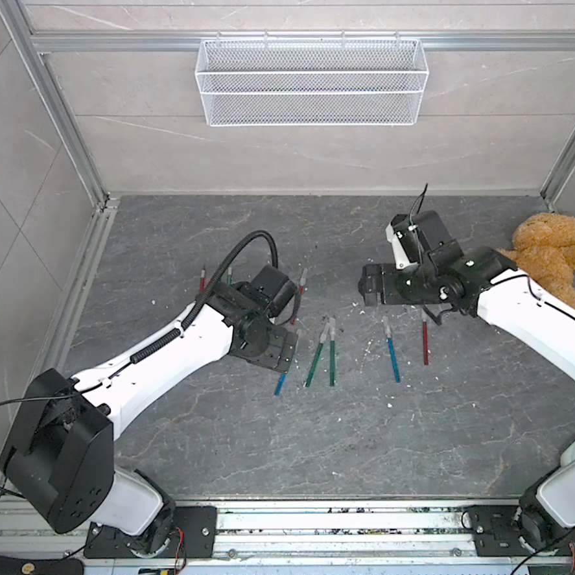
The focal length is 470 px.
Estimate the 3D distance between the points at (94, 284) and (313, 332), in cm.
50.8
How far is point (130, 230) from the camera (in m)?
1.17
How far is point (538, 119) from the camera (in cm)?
110.5
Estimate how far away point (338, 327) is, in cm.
98.5
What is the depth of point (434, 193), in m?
1.27
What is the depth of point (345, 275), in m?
1.07
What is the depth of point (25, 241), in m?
0.95
